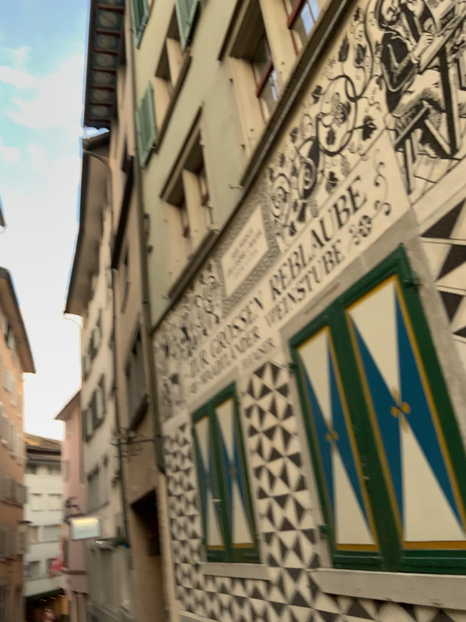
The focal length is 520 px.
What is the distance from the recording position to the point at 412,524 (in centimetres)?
269

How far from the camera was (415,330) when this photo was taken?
2.68 meters

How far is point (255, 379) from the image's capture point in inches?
180

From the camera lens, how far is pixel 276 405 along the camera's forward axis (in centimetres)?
421

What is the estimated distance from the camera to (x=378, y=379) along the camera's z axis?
2936mm

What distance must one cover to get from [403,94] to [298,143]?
1181 millimetres

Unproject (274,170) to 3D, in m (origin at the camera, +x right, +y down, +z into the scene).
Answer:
(0.33, -1.13, 4.27)

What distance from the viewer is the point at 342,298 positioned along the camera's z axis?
10.8ft

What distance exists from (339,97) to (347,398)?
6.17ft

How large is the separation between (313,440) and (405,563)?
1060 millimetres

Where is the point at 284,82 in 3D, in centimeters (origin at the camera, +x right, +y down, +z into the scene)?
(39, -176, 407)

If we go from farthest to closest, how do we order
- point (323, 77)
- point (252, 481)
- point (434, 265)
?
1. point (252, 481)
2. point (323, 77)
3. point (434, 265)

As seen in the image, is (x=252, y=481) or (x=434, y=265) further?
(x=252, y=481)

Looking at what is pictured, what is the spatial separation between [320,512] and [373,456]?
825 mm

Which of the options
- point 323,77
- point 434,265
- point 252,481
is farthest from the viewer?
point 252,481

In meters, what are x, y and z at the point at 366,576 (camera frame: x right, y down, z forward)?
(0.77, 1.55, 3.05)

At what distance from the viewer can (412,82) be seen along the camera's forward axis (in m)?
2.65

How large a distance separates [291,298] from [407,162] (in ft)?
4.95

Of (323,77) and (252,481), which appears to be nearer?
(323,77)

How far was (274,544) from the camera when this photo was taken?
13.8 ft

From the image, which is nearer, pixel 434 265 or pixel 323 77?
pixel 434 265

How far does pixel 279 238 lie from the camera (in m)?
4.19

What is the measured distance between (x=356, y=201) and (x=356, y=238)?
0.22 m
